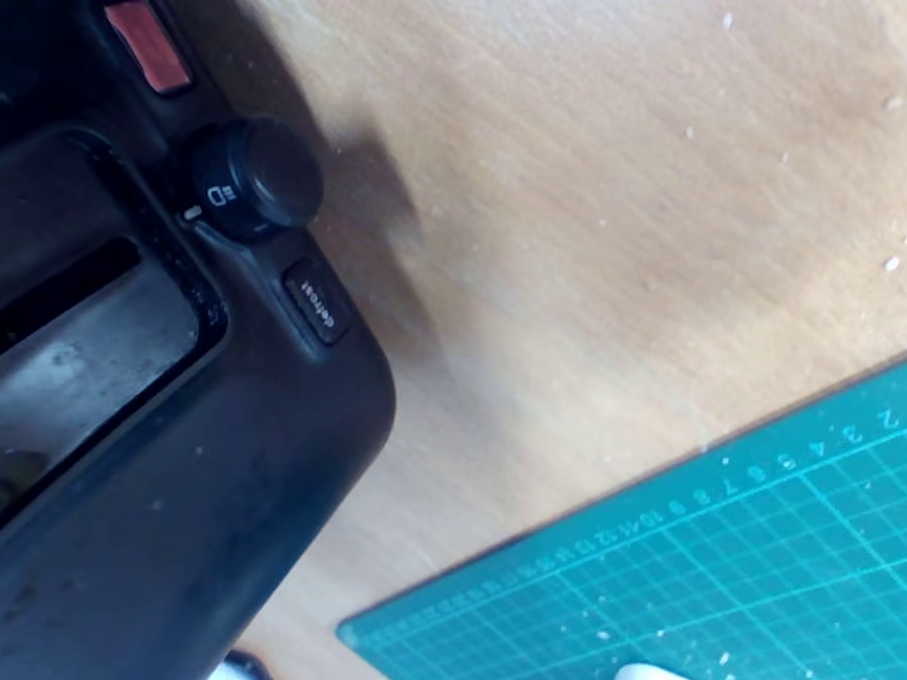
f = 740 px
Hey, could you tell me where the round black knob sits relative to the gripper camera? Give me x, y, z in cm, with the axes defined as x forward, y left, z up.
(23.5, 9.6, 6.7)
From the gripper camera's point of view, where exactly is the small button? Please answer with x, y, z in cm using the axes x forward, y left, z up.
(27.6, 9.2, 3.2)
